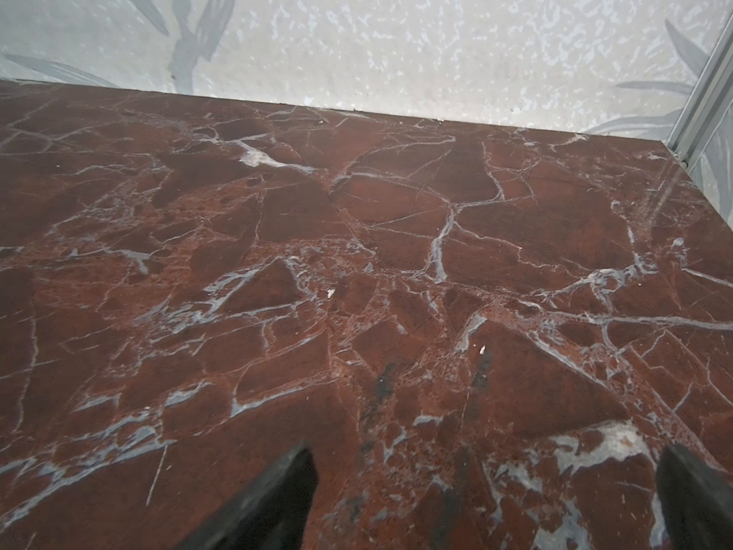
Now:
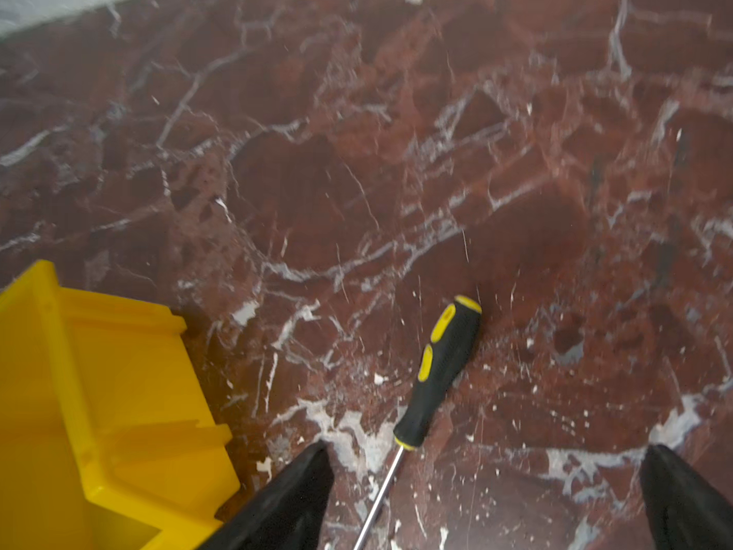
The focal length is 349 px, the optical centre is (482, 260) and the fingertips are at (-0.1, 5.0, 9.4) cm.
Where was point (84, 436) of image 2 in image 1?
out of view
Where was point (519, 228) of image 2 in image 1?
[256, 451]
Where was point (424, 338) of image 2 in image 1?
out of view
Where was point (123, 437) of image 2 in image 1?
out of view
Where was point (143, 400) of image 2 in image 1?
out of view
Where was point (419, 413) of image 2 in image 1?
out of view
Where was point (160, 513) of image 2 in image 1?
out of view
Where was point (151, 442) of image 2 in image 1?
out of view
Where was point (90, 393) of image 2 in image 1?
out of view
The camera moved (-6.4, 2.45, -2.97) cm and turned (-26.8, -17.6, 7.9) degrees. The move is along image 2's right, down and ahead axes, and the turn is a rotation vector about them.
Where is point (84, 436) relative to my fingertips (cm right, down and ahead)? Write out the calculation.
In image 1: out of view, so can't triangulate
Depth ≈ 16.2 cm
Right of the camera ≈ -18.5 cm
Down from the camera ≈ 7.7 cm
Offset = (right, down, depth) - fingertips = (-18.5, 7.7, 16.2) - (-0.1, 5.0, 9.4) = (-18.4, 2.7, 6.8) cm
Between the fingers? no
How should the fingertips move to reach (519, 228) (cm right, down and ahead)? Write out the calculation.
In image 1: (256, 451)
Lens distortion: small
With the camera's turn undone = (256, 451) rotated by (26.8, 17.6, -7.9) degrees = (416, 276)
Parallax in x = 416 - 519 = -103 px
Pixels from centre = 416 - 482 = -66 px
Depth = (focal length × move right - pixels from centre × move ahead) / parallax = (349 × (-6.4) - (-66) × (-2.97)) / (-103) = (-2233.6 - 196.02) / (-103) = -2429.62 / (-103) = 23.6 cm
Right of the camera ≈ 2.5 cm
Down from the camera ≈ -2.0 cm
Offset = (right, down, depth) - fingertips = (2.5, -2.0, 23.6) - (-0.1, 5.0, 9.4) = (2.6, -7.0, 14.2) cm
Between the fingers? no
